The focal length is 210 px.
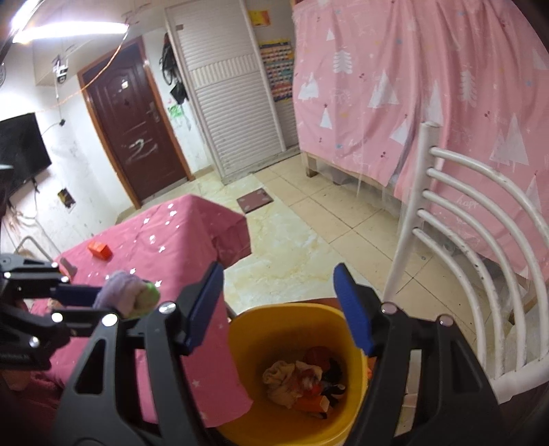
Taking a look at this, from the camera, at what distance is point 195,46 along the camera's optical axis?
1.33 m

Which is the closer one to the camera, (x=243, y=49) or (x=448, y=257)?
(x=448, y=257)

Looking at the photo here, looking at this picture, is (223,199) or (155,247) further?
(223,199)

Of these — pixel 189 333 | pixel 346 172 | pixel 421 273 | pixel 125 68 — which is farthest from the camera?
pixel 125 68

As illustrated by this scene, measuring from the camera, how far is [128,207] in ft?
7.56

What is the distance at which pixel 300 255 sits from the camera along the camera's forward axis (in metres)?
1.22

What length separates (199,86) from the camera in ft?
5.13

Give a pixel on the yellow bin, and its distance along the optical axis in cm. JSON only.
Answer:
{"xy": [338, 338], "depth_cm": 31.1}

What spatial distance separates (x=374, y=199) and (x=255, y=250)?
0.83m

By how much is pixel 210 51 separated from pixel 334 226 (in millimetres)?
1857

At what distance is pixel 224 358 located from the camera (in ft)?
0.71

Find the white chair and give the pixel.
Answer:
[480,240]

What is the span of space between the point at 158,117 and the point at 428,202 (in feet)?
8.80

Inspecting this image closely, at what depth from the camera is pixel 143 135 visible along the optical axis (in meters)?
2.05

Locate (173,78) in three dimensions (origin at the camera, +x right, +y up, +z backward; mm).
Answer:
(-1000, 1323, -1521)

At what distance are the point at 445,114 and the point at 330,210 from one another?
995 millimetres

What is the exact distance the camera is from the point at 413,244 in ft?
1.07

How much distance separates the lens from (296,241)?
131.0 cm

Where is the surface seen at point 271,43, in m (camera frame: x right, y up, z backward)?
(-0.073, 1.784, -1.630)
